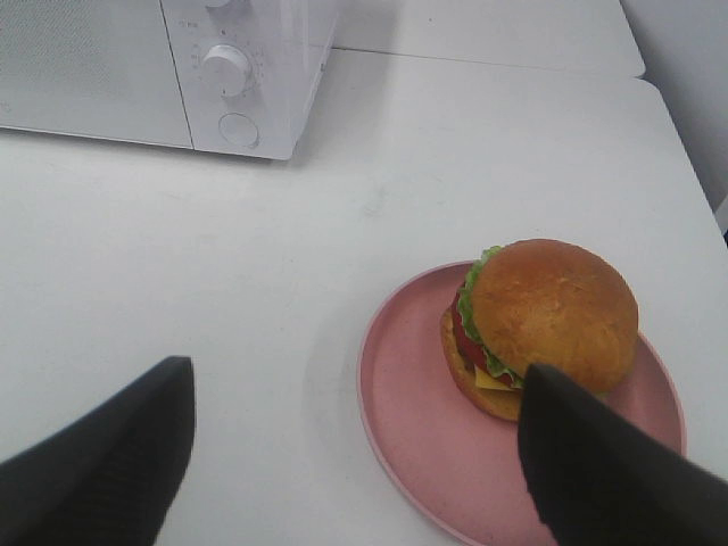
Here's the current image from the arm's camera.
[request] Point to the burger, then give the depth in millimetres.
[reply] 551,314, 313mm
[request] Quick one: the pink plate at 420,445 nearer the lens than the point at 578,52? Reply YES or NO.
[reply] YES
